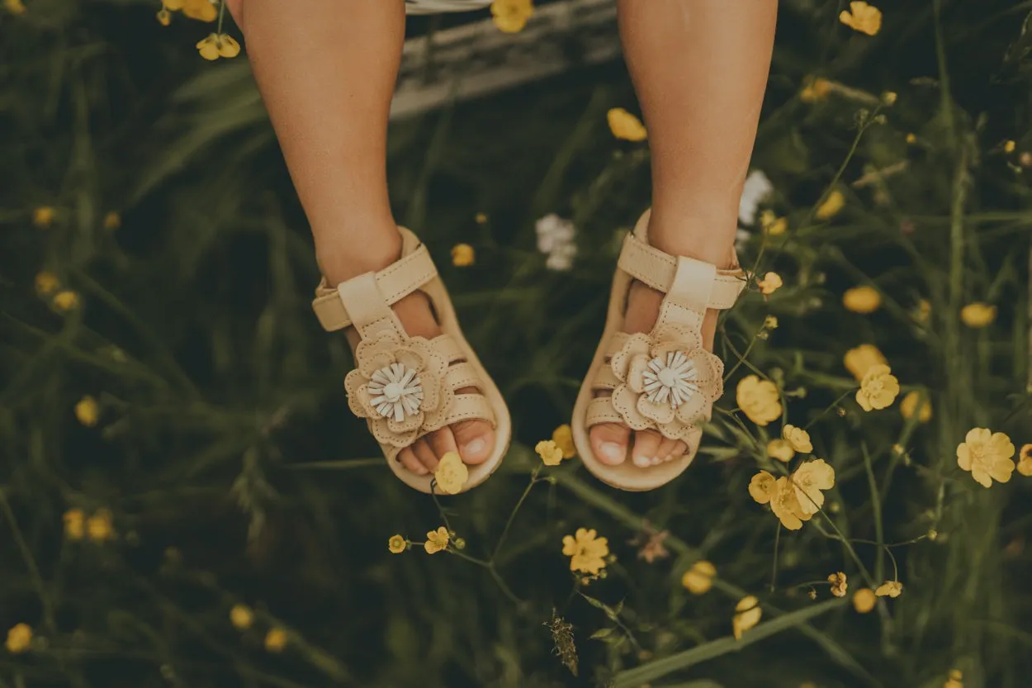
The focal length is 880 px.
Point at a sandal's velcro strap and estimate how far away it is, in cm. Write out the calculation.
Position in the image: (668, 270)
Edge pixels: (620, 254), (740, 292)
Apparent size = sqrt((740 - 620)**2 + (292 - 254)**2) = 126 px
True size ~ 6.4 cm
Depth = focal length * true size / apparent size = 880 * 6.4 / 126 = 44.7 cm
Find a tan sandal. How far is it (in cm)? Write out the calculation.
Position in the image: (655, 359)
Edge pixels: (626, 487), (679, 256)
Apparent size = sqrt((679 - 626)**2 + (487 - 256)**2) = 237 px
True size ~ 11.9 cm
Depth = focal length * true size / apparent size = 880 * 11.9 / 237 = 44.2 cm
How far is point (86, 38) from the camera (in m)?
0.606
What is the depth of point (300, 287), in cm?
58.8
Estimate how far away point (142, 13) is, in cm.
61.0
